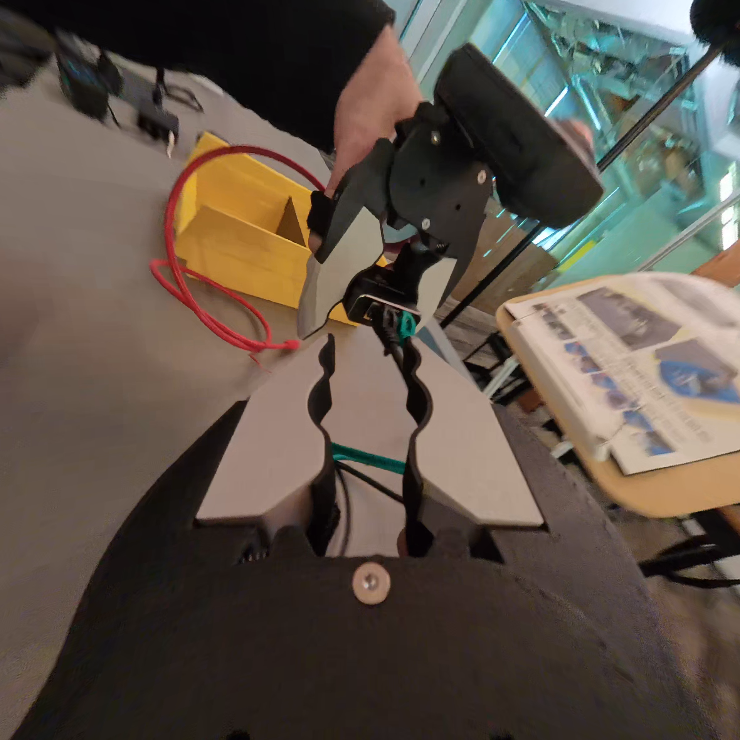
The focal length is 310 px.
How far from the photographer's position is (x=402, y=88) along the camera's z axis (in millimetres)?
191

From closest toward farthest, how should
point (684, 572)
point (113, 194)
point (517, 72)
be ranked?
point (113, 194), point (684, 572), point (517, 72)

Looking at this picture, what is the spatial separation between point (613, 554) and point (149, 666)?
0.076m

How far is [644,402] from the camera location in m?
0.363

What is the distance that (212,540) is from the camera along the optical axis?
0.059m

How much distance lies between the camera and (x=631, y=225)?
13.793 feet

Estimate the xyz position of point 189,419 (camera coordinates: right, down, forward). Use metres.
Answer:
(-0.159, 0.043, 0.274)

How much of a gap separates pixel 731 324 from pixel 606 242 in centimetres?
515.2

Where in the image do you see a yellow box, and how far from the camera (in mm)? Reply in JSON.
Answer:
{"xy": [240, 240], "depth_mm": 355}

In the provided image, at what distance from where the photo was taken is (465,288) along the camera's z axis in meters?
3.499

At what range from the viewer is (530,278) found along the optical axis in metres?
3.803

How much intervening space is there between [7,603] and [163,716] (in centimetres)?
21.8

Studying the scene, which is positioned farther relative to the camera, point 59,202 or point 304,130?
point 59,202

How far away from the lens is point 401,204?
0.585 ft

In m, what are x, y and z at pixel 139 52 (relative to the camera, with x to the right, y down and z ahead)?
(-0.141, -0.194, 0.190)

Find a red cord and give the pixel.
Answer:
[170, 237]

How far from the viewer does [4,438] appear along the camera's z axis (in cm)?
19.8

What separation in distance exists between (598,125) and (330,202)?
638.5 cm

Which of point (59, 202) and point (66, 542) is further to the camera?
point (59, 202)
